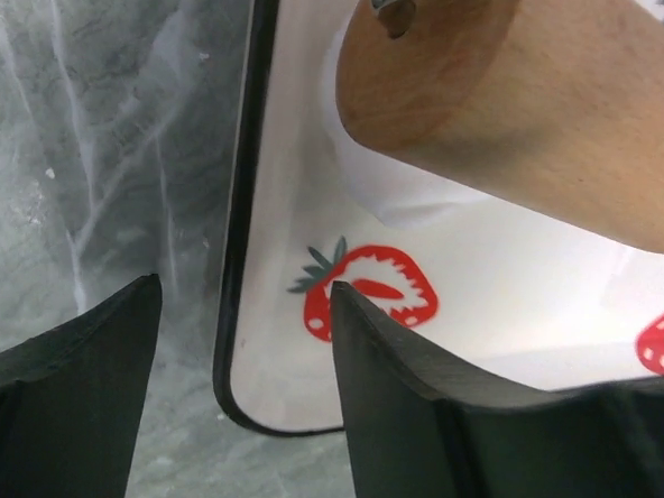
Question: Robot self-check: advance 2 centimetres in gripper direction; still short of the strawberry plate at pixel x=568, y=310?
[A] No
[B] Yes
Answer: [B] Yes

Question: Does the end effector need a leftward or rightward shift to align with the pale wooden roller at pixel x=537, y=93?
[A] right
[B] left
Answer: [A] right

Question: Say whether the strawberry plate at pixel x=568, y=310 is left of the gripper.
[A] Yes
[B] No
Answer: [B] No

